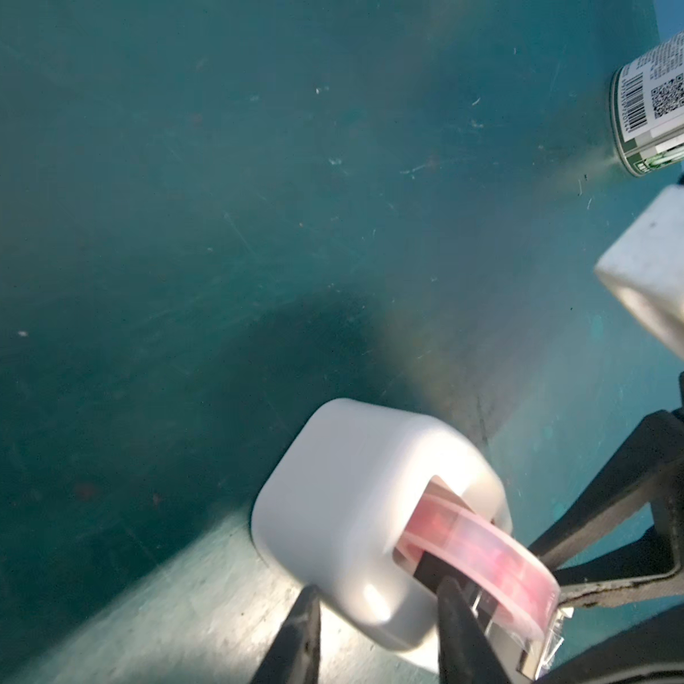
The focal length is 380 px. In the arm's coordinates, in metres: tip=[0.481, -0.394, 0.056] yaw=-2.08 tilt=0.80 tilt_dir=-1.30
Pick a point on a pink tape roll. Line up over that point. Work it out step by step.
Pink tape roll: at (483, 557)
Going straight down, the gripper lands at: (382, 567)
Offset right in the image: about 0.020 m
Offset up in the image: about 0.002 m
Image right, in the arm's axes = (cos(yaw), sin(yaw)) = (cos(-2.08), sin(-2.08)) = (-0.487, -0.873)
Image up, in the arm's axes = (-sin(yaw), cos(yaw)) = (0.873, -0.487)
Move = offset right * image right + offset up * image up = 0.020 * (-0.487, -0.873) + 0.002 * (0.873, -0.487) = (-0.008, -0.018) m
Goal = tip + move = (0.481, -0.394) + (-0.008, -0.018) = (0.473, -0.412) m
Length of the move = sqrt((-0.008)^2 + (-0.018)^2) = 0.01970 m
Already lined up (within 0.02 m)? 0.01970 < 0.02, so yes
